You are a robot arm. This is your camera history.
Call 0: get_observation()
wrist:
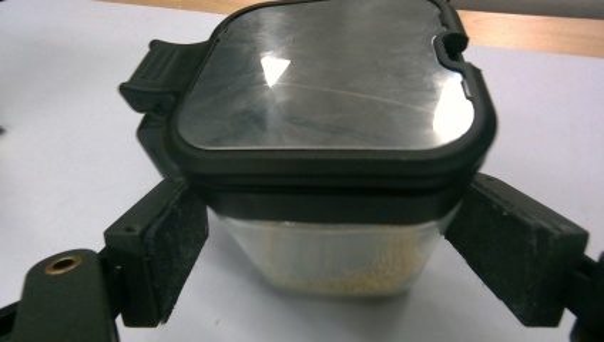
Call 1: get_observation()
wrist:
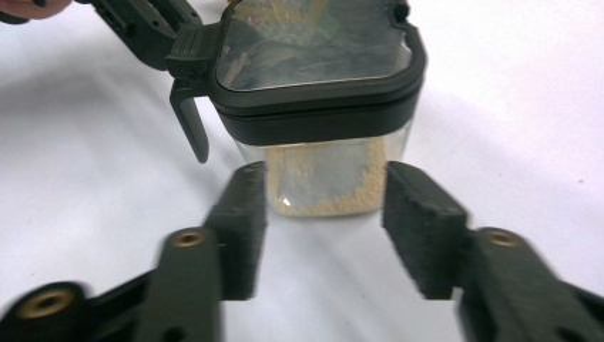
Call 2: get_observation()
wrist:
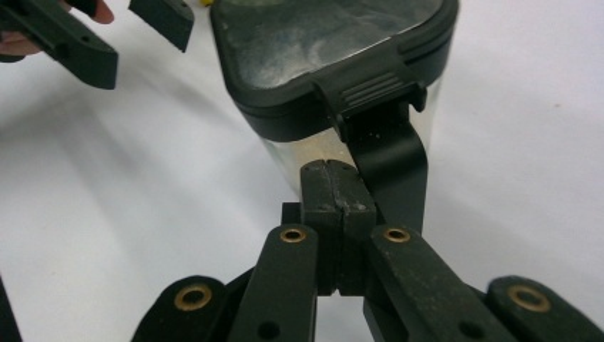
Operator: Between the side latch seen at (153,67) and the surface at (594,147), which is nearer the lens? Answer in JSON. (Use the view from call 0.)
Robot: {"estimate": "side latch seen at (153,67)"}
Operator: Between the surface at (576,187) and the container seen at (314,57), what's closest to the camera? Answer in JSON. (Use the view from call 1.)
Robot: {"estimate": "container seen at (314,57)"}
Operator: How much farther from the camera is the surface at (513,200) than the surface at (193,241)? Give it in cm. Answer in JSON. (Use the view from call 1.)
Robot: {"estimate_cm": 9.1}
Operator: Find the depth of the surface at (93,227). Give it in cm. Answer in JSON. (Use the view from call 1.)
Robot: {"estimate_cm": 18.4}
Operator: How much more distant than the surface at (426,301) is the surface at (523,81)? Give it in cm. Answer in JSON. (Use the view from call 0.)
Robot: {"estimate_cm": 6.5}
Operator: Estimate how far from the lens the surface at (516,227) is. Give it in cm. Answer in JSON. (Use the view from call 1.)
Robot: {"estimate_cm": 15.1}
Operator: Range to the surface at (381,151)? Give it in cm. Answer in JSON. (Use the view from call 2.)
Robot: {"estimate_cm": 8.2}
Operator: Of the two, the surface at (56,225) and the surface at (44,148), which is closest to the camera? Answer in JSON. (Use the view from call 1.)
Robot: {"estimate": "surface at (56,225)"}
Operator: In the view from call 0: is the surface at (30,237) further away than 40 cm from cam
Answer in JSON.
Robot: {"estimate": false}
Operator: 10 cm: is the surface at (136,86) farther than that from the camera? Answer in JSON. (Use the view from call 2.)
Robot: {"estimate": true}
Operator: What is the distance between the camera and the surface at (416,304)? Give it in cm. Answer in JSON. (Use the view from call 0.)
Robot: {"estimate_cm": 12.3}
